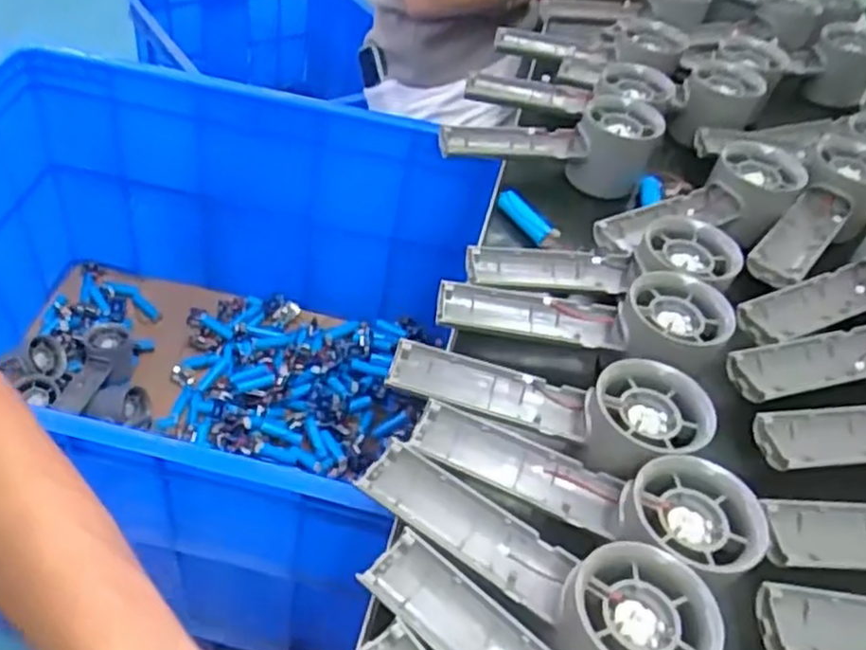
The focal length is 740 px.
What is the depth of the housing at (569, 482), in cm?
35.4
